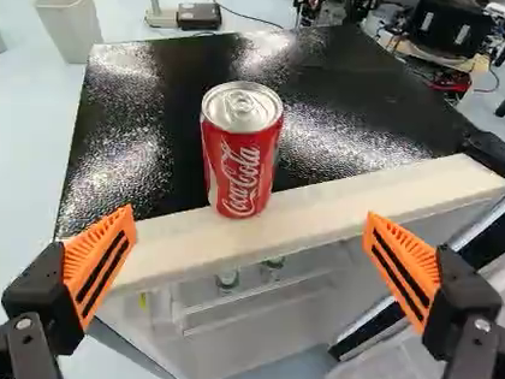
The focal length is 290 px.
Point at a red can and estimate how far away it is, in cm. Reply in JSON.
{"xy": [243, 112], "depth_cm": 18.9}
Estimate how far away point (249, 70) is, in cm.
42.0
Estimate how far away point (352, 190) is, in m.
0.28
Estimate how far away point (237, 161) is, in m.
0.20
